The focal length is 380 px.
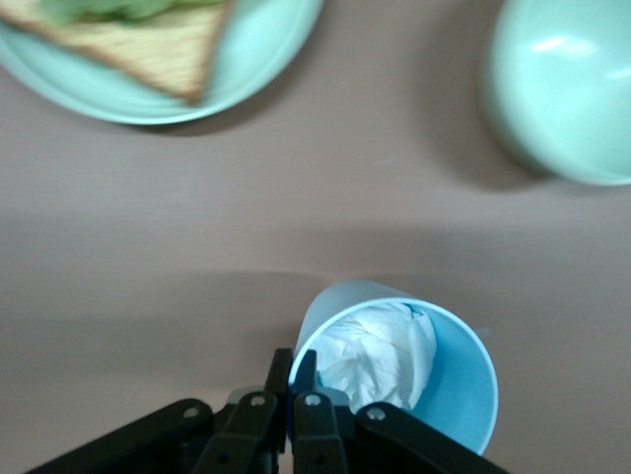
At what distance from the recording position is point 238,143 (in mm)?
247

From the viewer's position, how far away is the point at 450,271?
26.3 cm

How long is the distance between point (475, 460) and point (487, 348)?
0.643 feet

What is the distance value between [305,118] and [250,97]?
0.037 m

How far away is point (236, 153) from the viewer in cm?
24.7

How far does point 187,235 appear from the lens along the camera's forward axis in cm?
24.8

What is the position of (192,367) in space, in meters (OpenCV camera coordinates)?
(-0.084, 0.084, 0.253)

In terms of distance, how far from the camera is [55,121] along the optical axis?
0.238m

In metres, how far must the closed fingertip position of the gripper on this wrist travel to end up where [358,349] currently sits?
0.043

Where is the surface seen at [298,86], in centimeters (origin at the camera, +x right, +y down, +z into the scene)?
(-1.3, -10.1, 24.8)

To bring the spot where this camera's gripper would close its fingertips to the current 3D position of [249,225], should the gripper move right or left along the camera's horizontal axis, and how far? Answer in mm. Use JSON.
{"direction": "left", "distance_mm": 35}

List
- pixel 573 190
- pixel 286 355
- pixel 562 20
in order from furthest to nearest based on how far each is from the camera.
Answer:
pixel 573 190 > pixel 562 20 > pixel 286 355

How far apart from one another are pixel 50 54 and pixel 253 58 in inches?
4.72

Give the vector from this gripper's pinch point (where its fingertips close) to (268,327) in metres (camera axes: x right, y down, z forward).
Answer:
(-0.023, -0.005, 0.091)

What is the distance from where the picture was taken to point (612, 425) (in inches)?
10.98

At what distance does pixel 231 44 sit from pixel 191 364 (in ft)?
0.678

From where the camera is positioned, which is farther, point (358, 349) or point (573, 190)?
point (573, 190)

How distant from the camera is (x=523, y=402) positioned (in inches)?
10.72

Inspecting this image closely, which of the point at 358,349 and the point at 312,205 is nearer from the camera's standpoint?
the point at 358,349

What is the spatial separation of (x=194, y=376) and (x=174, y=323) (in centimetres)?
3.8

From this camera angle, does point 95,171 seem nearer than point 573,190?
Yes

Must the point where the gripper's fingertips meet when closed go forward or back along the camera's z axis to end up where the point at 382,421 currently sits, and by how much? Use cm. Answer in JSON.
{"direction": "back", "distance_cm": 5.8}

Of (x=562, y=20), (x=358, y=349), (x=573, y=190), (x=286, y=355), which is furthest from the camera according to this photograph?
(x=573, y=190)

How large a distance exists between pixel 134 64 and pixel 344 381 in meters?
0.208

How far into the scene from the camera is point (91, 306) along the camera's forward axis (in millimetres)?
246

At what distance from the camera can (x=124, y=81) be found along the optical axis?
234 mm

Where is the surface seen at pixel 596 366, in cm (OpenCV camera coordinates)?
(20.2, 9.1, 27.5)
